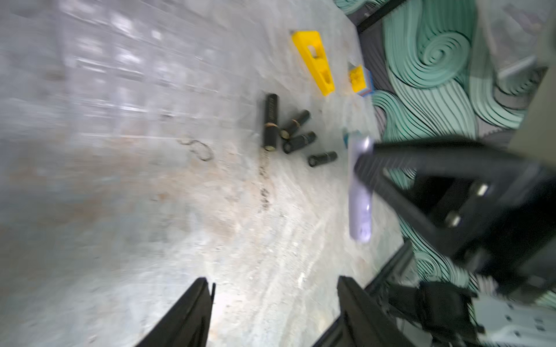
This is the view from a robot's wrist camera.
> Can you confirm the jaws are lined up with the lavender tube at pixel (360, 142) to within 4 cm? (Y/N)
N
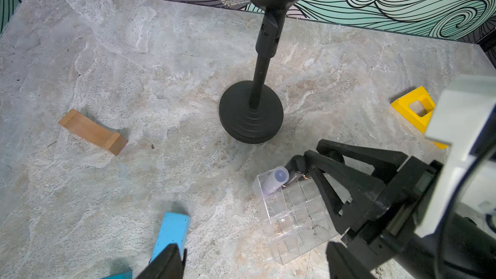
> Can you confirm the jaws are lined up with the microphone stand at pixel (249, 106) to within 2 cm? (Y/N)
Y
